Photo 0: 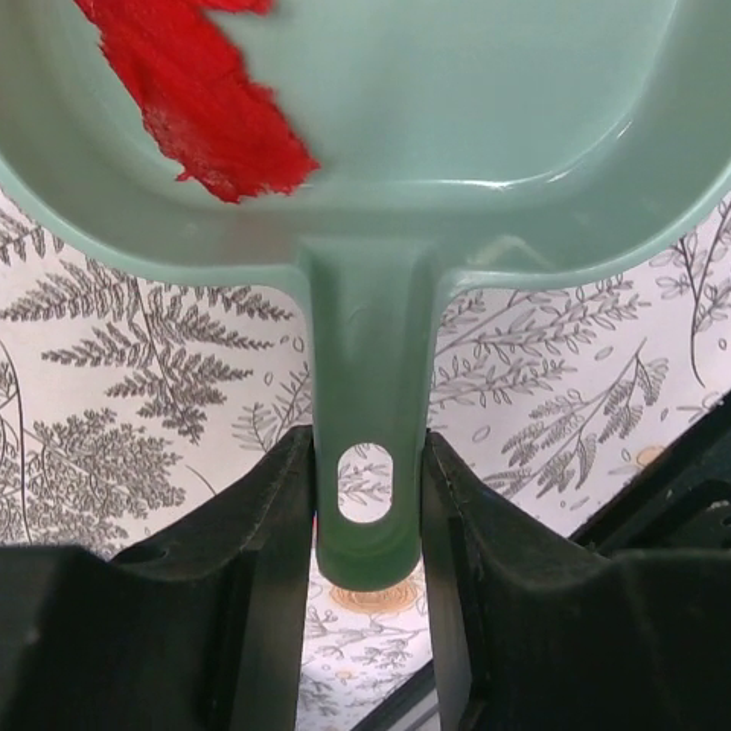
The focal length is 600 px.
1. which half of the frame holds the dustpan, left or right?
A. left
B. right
B. right
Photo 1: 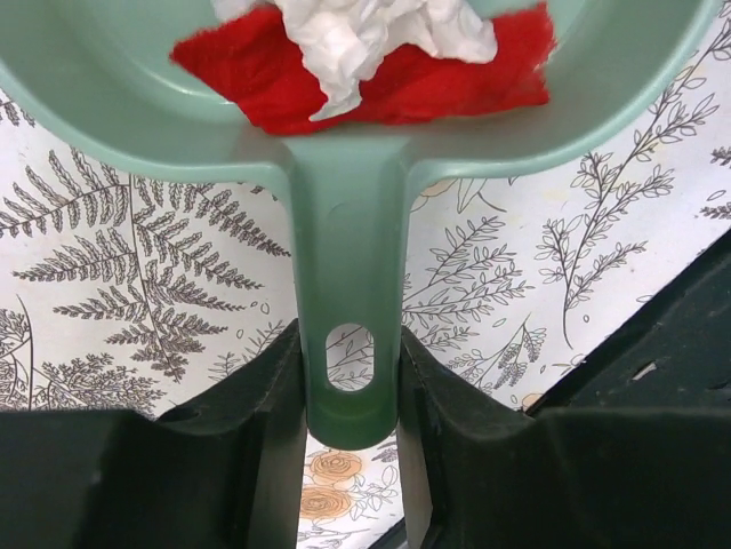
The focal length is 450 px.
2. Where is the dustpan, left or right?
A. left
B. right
A. left
